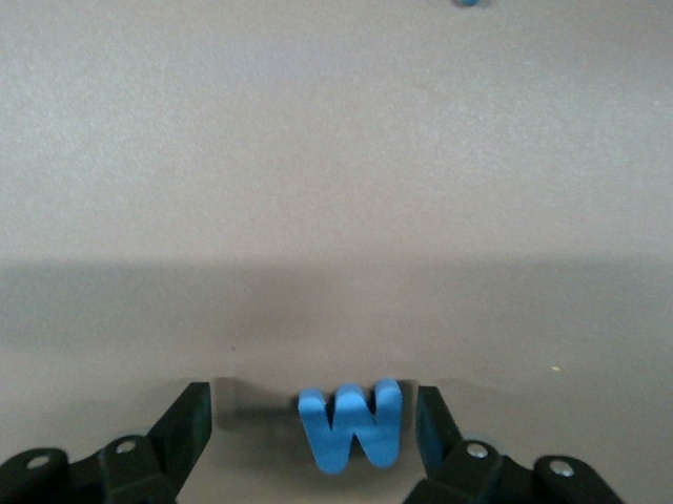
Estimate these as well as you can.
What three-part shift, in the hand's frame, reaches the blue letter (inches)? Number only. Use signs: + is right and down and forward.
0.9, 0.0, -0.6

